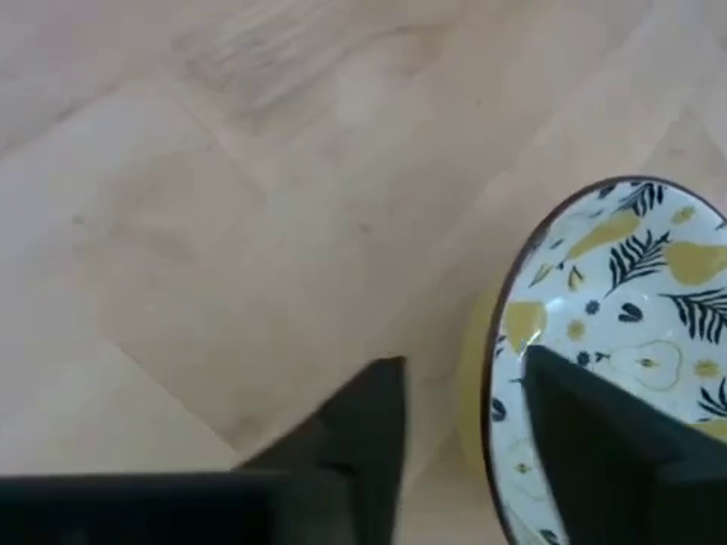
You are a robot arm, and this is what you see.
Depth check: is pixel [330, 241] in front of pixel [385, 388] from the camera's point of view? no
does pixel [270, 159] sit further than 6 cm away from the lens yes
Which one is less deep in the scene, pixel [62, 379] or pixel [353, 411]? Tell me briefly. That would be pixel [353, 411].
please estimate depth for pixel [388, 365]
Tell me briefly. Pixel [388, 365] sits about 9.4 cm away.
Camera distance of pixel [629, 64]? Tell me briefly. Its depth is about 20.7 cm.
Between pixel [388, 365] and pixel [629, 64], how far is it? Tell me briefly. approx 19.5 cm
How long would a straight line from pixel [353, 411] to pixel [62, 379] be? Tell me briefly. My estimate is 8.1 cm.
